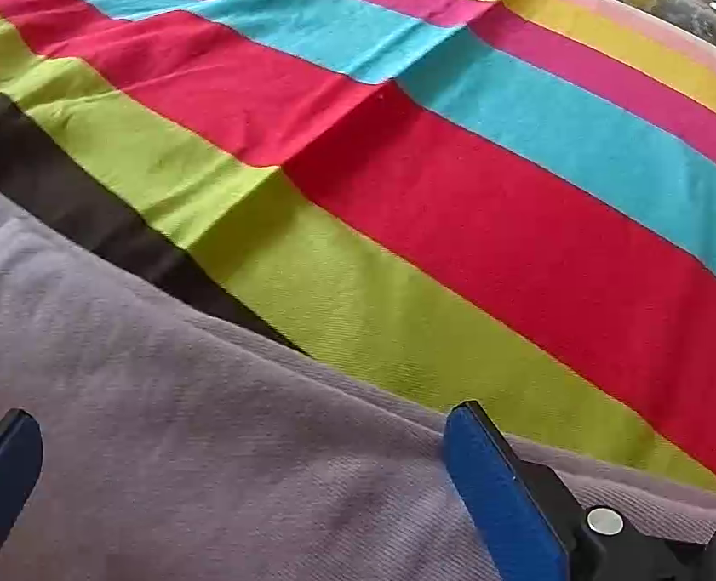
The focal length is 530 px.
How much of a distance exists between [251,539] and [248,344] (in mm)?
51

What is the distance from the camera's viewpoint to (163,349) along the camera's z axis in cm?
12.7

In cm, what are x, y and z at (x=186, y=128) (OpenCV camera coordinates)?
(-6.9, -6.8, 20.3)

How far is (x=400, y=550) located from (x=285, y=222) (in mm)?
110

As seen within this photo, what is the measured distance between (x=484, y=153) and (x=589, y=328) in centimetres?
7.8

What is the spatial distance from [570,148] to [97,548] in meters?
0.208

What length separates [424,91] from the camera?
211 mm

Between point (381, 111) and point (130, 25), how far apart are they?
0.564 ft

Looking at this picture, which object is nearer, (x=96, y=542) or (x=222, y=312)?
(x=96, y=542)

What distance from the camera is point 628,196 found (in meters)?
0.180

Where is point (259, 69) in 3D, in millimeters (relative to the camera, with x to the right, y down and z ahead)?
(-43, -103, 227)

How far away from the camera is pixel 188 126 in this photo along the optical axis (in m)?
0.204

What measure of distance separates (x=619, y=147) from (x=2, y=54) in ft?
1.138

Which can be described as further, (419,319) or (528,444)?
(419,319)

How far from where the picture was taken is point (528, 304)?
0.512 ft

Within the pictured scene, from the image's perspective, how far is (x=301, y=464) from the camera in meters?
0.116

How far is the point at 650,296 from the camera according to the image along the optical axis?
0.157 m

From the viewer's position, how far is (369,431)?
0.118 m

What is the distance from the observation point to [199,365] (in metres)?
0.125

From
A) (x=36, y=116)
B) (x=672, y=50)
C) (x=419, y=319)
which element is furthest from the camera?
(x=672, y=50)

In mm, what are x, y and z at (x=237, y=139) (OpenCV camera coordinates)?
(-46, -60, 198)

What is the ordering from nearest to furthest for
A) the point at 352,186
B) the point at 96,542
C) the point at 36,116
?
1. the point at 96,542
2. the point at 352,186
3. the point at 36,116

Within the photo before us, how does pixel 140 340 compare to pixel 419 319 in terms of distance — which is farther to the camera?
pixel 419 319
